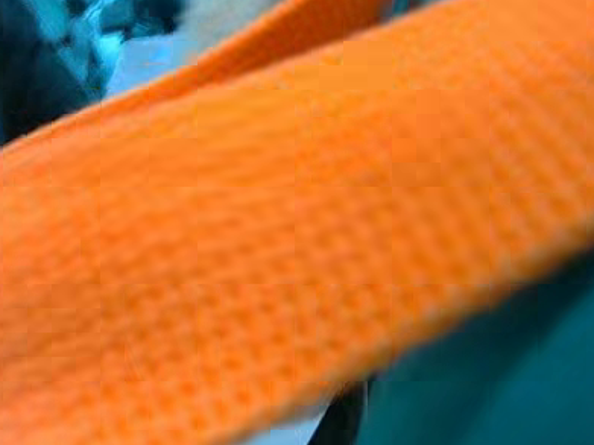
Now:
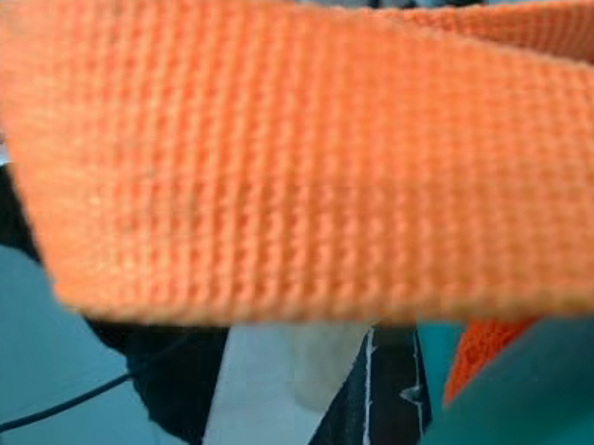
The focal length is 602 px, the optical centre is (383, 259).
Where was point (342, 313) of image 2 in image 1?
moved
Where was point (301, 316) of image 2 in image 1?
moved
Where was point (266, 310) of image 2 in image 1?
moved
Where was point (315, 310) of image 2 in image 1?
moved
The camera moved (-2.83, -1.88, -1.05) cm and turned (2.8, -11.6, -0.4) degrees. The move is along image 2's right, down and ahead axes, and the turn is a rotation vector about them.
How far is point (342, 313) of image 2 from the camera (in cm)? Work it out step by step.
Same point in image 1: it moved, so can't triangulate
Depth by eye ≈ 4.4 cm
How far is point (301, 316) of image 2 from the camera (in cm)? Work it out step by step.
Same point in image 1: it moved, so can't triangulate
Depth by eye ≈ 4.4 cm
